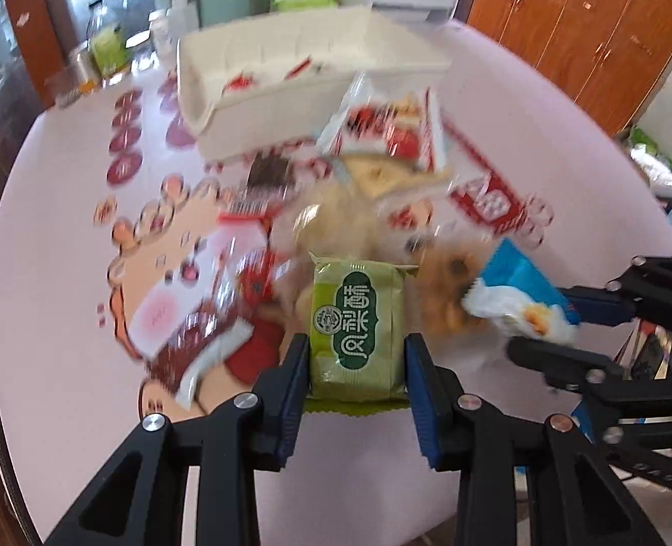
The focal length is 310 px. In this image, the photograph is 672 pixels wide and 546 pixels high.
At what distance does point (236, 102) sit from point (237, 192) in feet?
0.296

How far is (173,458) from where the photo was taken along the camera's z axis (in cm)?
6.7

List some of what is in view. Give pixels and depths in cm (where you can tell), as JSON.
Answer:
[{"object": "green snack packet", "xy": [356, 326], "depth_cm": 11.5}, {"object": "white bin", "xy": [303, 71]}]

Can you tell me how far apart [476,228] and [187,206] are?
0.294 metres

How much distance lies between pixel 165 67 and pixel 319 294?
0.597 meters

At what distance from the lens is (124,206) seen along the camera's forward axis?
28.5 cm

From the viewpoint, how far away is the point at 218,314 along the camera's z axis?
0.767 feet

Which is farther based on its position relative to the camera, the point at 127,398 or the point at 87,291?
the point at 87,291

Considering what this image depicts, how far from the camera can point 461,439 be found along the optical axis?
0.072m

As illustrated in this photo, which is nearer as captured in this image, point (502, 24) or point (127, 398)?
point (127, 398)

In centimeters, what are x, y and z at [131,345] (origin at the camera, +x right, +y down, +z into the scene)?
(-17.8, 6.3, 22.4)

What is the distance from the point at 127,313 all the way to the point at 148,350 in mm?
43

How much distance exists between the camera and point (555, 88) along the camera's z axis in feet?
1.610

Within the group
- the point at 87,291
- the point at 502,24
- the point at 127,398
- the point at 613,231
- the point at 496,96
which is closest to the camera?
the point at 127,398

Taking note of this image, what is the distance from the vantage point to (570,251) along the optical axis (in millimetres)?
289

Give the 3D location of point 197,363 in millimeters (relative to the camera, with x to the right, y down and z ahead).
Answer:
(-101, 66, 206)

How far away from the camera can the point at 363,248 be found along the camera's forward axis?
9.24 inches

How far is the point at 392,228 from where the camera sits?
11.25 inches
